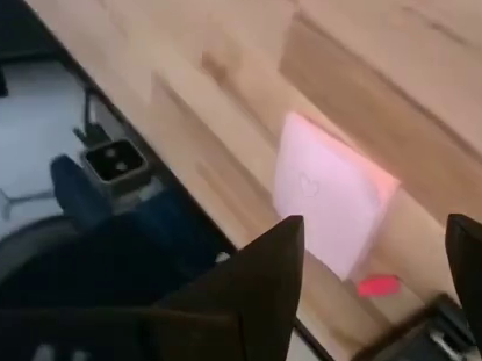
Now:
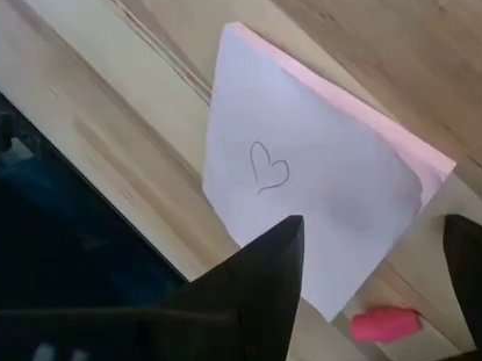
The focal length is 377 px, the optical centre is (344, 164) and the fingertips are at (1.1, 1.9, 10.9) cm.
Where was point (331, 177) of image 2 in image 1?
[340, 189]
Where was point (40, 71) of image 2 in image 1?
[179, 134]
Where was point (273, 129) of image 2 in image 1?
[311, 166]
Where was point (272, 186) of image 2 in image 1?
[309, 196]
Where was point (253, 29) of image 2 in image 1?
[303, 115]
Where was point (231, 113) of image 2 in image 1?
[289, 158]
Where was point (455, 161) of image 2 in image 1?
[400, 180]
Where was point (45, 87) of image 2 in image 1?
[181, 144]
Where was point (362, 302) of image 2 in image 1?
[364, 272]
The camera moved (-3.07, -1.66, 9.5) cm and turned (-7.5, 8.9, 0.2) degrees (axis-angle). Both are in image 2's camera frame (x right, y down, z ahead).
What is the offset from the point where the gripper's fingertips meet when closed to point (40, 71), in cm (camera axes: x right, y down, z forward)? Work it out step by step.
In image 1: (179, 134)
Lens distortion: small
Corrected for the turn = (179, 134) rotated by (7.5, -8.9, -0.2) degrees = (99, 79)
Disparity in x = 99 − 40 = 59 px
Pixels from centre = 99 − 344 = -245 px
Depth = (focal length × move right − pixels from centre × move ahead) ÷ disparity = (377 × (-3.07) − (-245) × 9.5) ÷ 59 = (-1157.39 − (-2327.5)) ÷ 59 = 1170.11 ÷ 59 = 19.8 cm
Right of the camera ≈ -16.3 cm
Down from the camera ≈ -5.0 cm
Offset = (right, down, depth) − fingertips = (-16.3, -5.0, 19.8) − (1.1, 1.9, 10.9) = (-17.4, -6.9, 8.9) cm
Would closing now pinch that exact spot? no
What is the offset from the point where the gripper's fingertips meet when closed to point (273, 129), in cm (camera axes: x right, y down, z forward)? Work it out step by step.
In image 1: (311, 166)
Lens distortion: small
Corrected for the turn = (311, 166) rotated by (7.5, -8.9, -0.2) degrees = (250, 116)
Disparity in x = 250 − 273 = -23 px
Pixels from centre = 250 − 344 = -94 px
Depth = (focal length × move right − pixels from centre × move ahead) ÷ disparity = (377 × (-3.07) − (-94) × 9.5) ÷ (-23) = (-1157.39 − (-893)) ÷ (-23) = -264.39 ÷ (-23) = 11.5 cm
Right of the camera = (x − centre x) × depth ÷ focal length = (273 − 344) × 11.5 ÷ 377 = -2.2 cm
Down from the camera = (y − centre y) × depth ÷ focal length = (129 − 164) × 11.5 ÷ 377 = -1.1 cm
Offset = (right, down, depth) − fingertips = (-2.2, -1.1, 11.5) − (1.1, 1.9, 10.9) = (-3.3, -3.0, 0.6) cm
Would closing now pinch that exact spot? no
